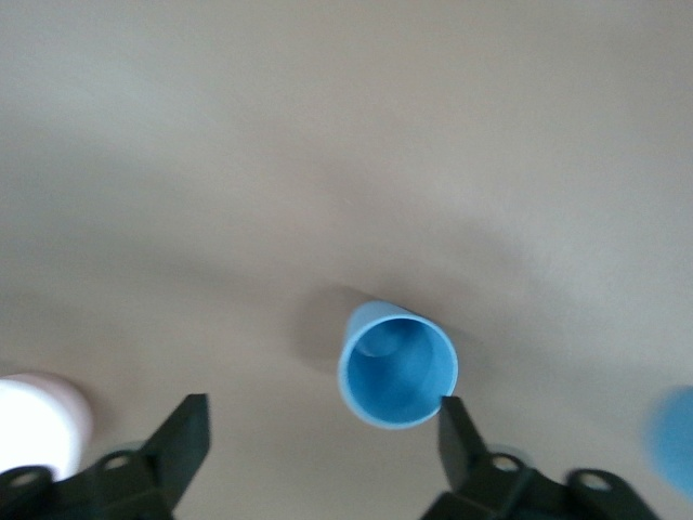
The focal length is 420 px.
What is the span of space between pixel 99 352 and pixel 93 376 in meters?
0.02

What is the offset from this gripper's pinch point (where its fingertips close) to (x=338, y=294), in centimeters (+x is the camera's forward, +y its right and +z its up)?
(21.8, 0.0, 3.6)

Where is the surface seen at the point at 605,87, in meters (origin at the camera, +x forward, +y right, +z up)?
(0.375, 0.231, 0.160)

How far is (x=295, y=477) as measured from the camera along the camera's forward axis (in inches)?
15.82

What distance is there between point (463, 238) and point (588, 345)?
0.17 meters

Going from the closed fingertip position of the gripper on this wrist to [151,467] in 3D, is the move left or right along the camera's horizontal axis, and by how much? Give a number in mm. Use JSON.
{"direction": "left", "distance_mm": 45}

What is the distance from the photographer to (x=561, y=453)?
1.376 feet

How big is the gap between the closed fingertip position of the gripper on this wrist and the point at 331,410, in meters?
0.24

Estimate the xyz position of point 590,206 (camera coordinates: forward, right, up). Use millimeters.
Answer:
(389, 225, 54)

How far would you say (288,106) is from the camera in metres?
0.36

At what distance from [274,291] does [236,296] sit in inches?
1.34

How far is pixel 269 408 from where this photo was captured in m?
0.39

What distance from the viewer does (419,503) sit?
0.41 metres

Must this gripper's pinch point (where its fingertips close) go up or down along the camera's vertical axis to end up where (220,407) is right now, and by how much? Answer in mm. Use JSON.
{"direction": "down", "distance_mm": 71}

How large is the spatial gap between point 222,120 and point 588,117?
1.069 ft

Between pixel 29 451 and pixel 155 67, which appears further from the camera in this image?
pixel 29 451

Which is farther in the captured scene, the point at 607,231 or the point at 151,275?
the point at 607,231

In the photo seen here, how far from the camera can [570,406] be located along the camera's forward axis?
41.4cm

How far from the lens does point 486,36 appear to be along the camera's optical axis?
36.2 cm

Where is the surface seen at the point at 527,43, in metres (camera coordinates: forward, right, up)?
(0.365, 0.156, 0.194)

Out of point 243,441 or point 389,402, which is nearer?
point 389,402

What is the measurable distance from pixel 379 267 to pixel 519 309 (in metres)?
0.14

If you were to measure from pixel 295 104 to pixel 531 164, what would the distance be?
0.22 meters

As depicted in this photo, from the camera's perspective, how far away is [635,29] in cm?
37.0

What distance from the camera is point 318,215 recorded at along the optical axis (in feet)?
1.22

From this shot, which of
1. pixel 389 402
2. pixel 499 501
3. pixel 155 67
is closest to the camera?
pixel 499 501

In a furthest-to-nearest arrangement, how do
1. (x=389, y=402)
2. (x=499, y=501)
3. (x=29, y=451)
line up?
(x=29, y=451) > (x=389, y=402) > (x=499, y=501)
